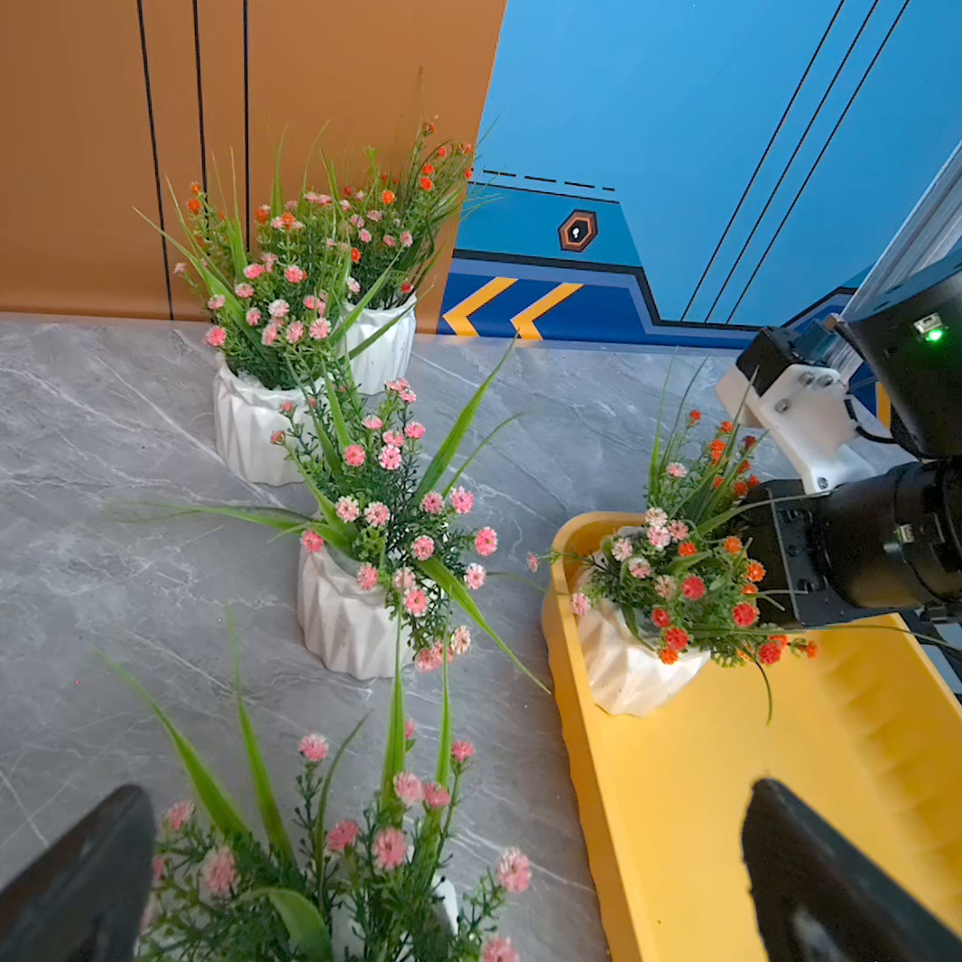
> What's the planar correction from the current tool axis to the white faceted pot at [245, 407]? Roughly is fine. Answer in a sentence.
In the tool frame, pointing the fingers straight at the white faceted pot at [245, 407] calls for a shift of 14 cm to the left and 6 cm down.
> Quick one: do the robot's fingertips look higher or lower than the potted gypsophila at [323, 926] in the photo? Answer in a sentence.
In the photo, the robot's fingertips appear higher than the potted gypsophila at [323, 926].
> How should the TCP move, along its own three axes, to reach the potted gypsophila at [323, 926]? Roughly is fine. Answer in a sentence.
Move the gripper 4 cm to the left, 12 cm down and 5 cm forward.
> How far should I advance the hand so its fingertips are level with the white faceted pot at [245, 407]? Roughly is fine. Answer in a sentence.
It's 33 cm.
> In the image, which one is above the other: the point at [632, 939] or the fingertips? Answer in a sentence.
In the image, the fingertips are above the point at [632, 939].
